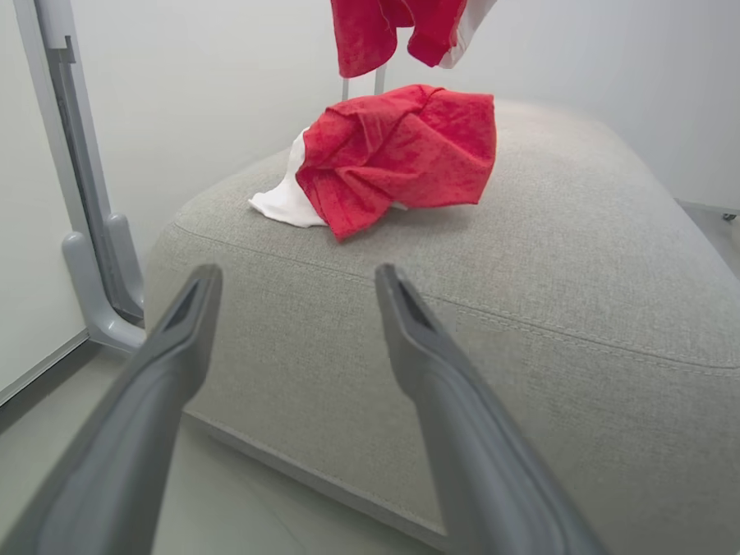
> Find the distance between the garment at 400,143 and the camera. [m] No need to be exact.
0.33 m
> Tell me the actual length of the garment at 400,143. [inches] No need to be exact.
7 in
